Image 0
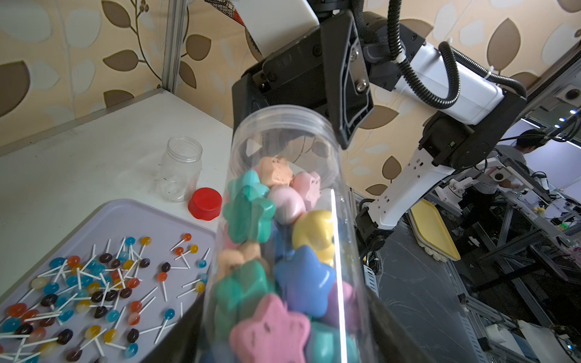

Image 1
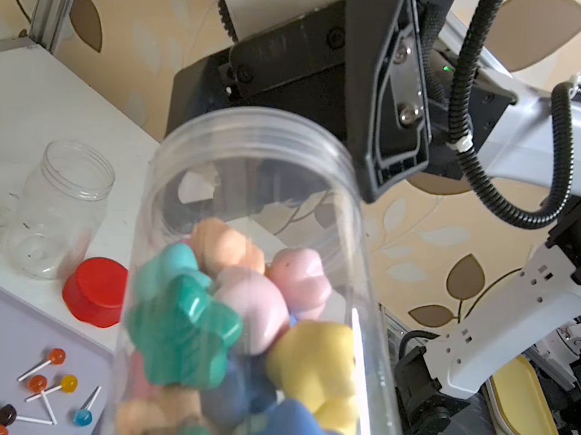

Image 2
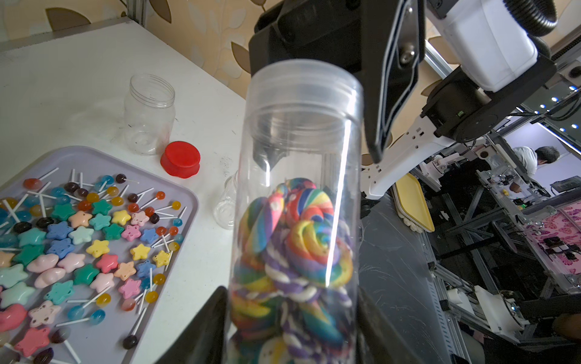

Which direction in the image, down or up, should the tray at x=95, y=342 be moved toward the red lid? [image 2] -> up
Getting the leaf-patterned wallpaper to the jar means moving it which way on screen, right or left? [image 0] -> right
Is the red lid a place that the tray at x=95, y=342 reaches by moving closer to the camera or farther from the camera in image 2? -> farther
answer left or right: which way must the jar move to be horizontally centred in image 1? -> right
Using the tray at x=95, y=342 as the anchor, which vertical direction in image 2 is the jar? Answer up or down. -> up
